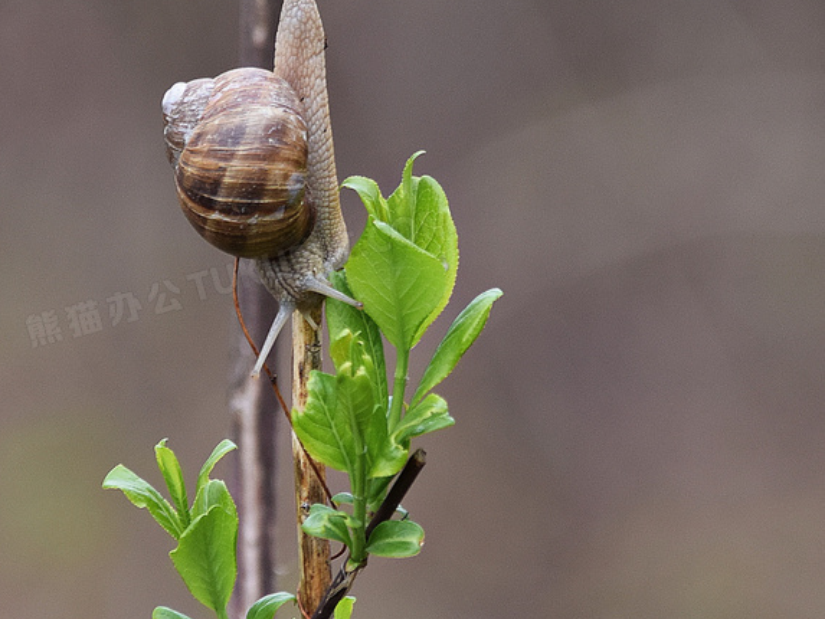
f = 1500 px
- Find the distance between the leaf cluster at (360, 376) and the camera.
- 0.288 meters
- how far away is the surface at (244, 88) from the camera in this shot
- 0.328 meters
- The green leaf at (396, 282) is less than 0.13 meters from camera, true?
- No
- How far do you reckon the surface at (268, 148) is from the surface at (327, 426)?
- 0.067 meters
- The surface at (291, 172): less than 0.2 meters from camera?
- No
